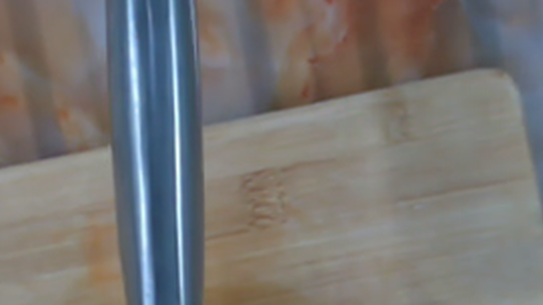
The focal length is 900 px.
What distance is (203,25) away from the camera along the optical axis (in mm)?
332

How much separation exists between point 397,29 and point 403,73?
0.016 meters

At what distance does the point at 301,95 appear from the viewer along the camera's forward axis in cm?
33.4

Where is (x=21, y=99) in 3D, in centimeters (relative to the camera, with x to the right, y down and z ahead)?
(-9.0, -1.9, 32.3)

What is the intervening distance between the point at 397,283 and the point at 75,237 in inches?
4.45

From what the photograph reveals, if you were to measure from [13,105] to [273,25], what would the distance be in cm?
9.8

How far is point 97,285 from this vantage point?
0.306m

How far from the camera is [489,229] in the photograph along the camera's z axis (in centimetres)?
32.1

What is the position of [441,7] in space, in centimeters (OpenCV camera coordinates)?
(6.1, -5.2, 34.1)

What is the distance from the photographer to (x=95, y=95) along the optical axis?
0.326 meters

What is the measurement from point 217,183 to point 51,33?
0.269 ft

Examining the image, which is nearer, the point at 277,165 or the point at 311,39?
the point at 277,165

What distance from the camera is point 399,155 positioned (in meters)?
0.320

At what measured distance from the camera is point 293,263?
31.3 centimetres

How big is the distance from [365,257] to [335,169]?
32 mm

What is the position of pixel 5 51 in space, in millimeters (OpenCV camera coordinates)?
(-96, -37, 324)

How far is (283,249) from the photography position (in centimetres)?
31.3

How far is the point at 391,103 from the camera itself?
1.051 feet
